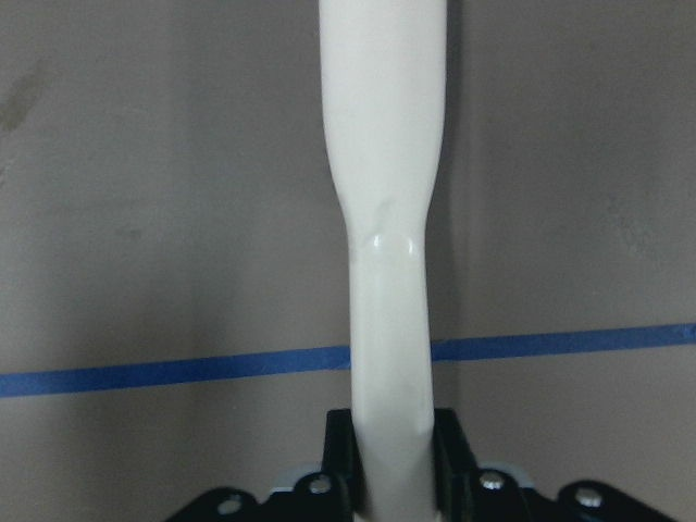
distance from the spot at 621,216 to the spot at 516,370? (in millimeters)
Approx. 82 mm.
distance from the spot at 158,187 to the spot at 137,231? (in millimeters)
Approx. 20 mm.
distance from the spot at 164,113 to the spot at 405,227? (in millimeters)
Approx. 113 mm.
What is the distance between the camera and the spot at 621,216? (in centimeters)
Approx. 22.2 cm.
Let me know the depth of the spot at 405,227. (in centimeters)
Approx. 15.2 cm.
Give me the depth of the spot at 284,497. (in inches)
Approx. 4.4 in.
